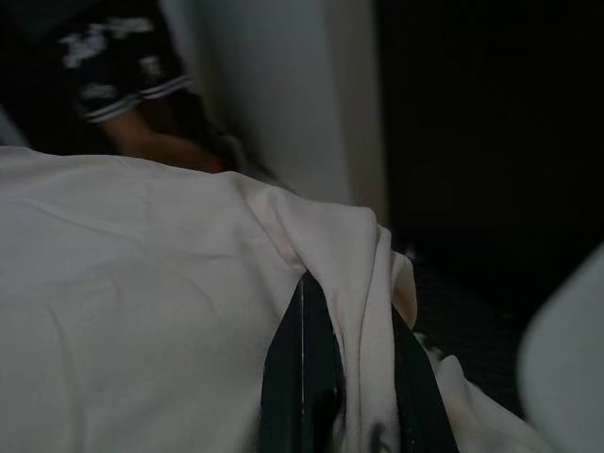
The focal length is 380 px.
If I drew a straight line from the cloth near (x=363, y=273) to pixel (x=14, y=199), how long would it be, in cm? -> 15.8 centimeters
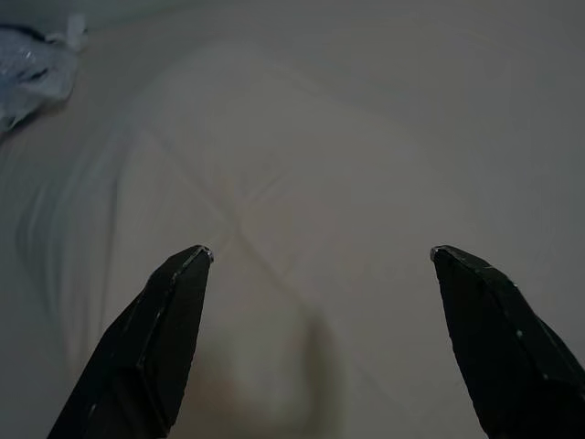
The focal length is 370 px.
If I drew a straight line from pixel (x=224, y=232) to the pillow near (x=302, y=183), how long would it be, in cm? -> 6.9 centimeters
